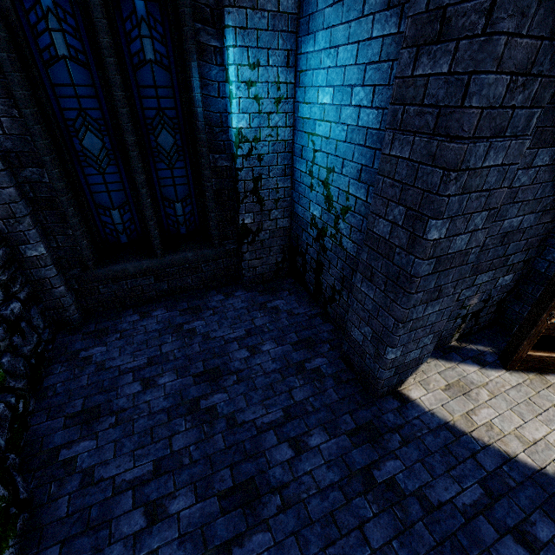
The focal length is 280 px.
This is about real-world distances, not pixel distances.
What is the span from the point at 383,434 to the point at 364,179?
299 centimetres

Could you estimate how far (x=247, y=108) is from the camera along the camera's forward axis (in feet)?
13.0

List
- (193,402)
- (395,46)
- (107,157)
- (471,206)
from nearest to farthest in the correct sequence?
(471,206), (395,46), (193,402), (107,157)

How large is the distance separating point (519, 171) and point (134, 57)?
483 cm

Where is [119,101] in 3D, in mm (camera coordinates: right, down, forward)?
(-1998, -2228, 3504)

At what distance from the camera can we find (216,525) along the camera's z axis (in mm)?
2518

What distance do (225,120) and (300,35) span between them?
1527 millimetres

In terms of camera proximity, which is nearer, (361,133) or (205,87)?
(361,133)

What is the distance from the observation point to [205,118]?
4078mm

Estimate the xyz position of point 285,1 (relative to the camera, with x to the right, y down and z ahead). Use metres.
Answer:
(0.10, -3.51, 3.52)

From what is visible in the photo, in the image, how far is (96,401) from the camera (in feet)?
11.5

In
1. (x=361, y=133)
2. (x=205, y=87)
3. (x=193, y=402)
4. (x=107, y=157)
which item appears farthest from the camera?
(x=107, y=157)

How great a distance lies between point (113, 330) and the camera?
4551 millimetres

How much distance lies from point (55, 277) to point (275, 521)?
428cm

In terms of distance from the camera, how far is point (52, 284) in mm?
4137

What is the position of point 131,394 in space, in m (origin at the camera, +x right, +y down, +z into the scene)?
(-1.90, 1.51, 3.60)

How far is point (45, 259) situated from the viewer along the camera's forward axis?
3951 mm

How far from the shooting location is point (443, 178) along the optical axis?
209 cm

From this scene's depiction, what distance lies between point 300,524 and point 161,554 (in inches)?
47.7

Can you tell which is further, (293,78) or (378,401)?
(293,78)

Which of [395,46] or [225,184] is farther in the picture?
[225,184]

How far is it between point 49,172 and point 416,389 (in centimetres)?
559

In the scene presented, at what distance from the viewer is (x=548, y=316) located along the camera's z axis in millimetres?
3381
